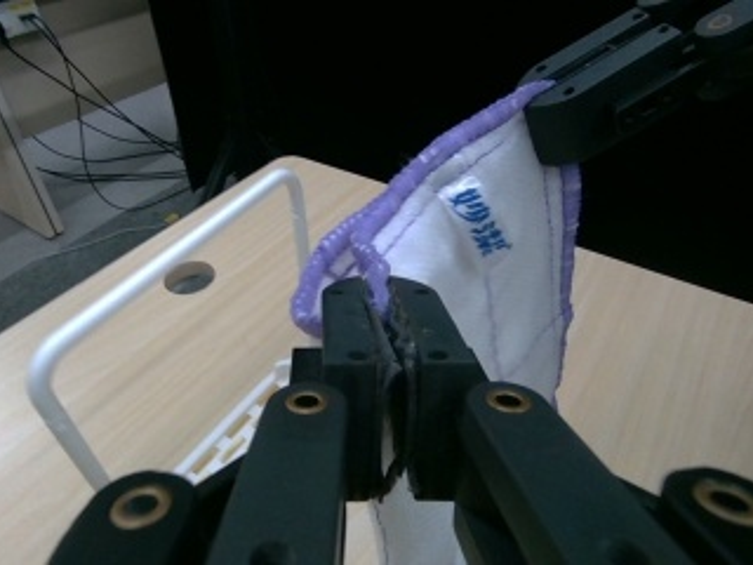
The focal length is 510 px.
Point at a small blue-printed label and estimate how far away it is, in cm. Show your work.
Location: (460, 194)
Endpoints: (454, 183), (502, 250)
Span in the image = √((502 - 454)² + (250 - 183)²) = 82 px
Real span ≈ 2.4 cm
Distance = focal length × real span / span in the image = 510 × 2.4 / 82 = 14.9 cm
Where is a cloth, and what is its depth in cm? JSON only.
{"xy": [467, 227], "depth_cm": 13.9}
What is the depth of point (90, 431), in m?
0.366
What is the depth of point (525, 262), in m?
0.151
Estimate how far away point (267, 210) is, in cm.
57.8
